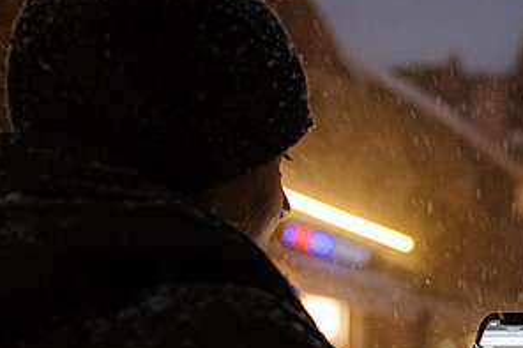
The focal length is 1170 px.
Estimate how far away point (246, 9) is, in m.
0.859
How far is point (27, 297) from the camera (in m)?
0.841
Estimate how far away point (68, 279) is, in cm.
83.9
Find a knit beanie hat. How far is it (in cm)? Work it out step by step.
Pixel: (156, 62)
Edge pixels: (22, 9), (311, 122)
Span in the image = √((311 − 22)² + (122 − 9)²) = 310 px
Actual span ≈ 22.7 cm
Depth = focal length × actual span / span in the image = 1170 × 22.7 / 310 = 85.7 cm
